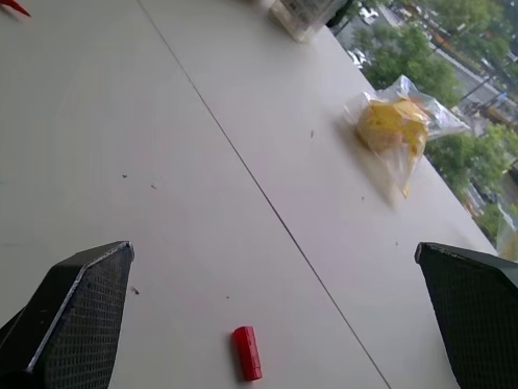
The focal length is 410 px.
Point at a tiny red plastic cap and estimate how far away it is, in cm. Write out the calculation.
Pixel: (245, 353)
Edges: (241, 326), (252, 381)
Span in pixels = sqrt((252 - 241)^2 + (381 - 326)^2) = 56 px
Actual span: about 2.8 cm
Depth = focal length * actual span / span in pixels = 410 * 2.8 / 56 = 20.5 cm
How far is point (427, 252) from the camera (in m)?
0.097
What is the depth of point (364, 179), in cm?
43.8
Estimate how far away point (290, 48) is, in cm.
52.3
